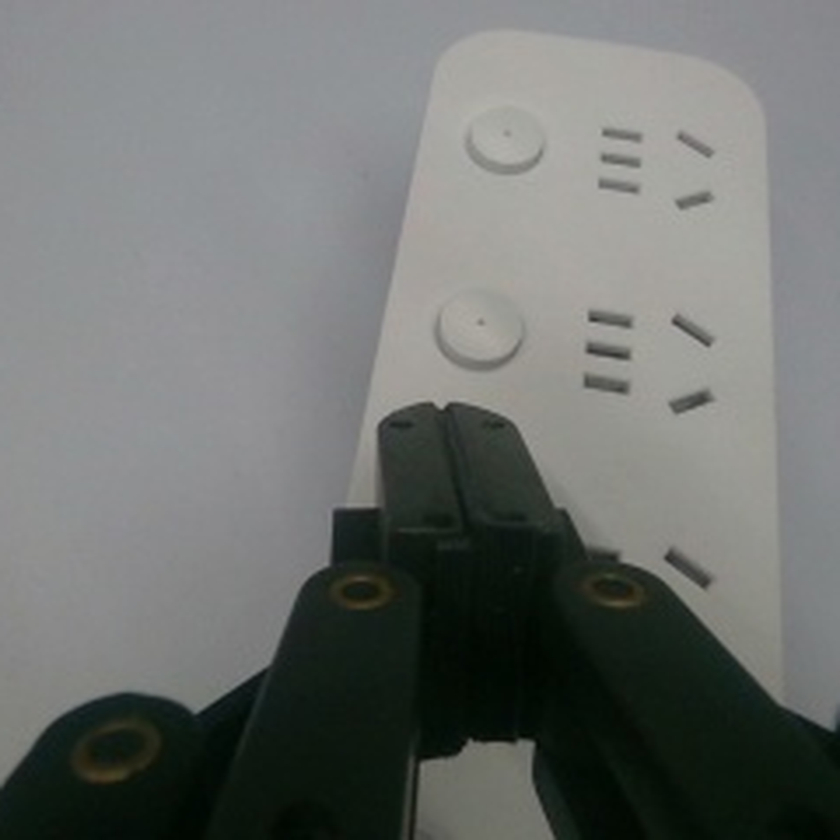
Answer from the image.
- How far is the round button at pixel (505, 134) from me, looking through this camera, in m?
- 0.146 metres.
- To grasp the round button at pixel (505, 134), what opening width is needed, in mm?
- 15 millimetres.
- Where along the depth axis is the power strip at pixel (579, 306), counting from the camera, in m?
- 0.133 metres.
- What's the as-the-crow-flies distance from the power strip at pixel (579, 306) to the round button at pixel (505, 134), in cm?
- 3.9 centimetres.
